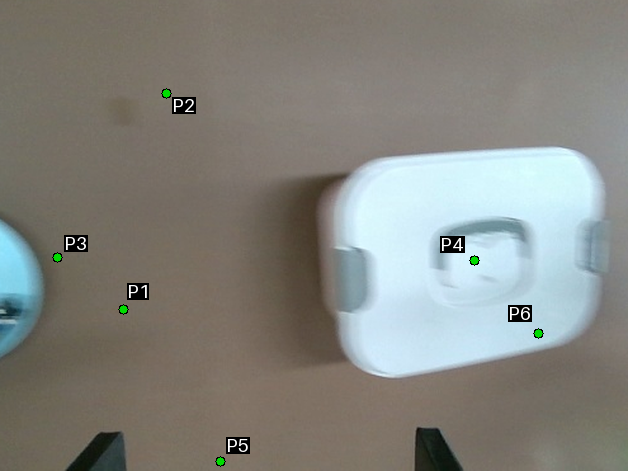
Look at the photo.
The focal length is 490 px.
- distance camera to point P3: 56 centimetres
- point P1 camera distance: 59 centimetres
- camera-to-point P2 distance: 57 centimetres
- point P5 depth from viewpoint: 65 centimetres
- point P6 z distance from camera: 59 centimetres
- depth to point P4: 55 centimetres
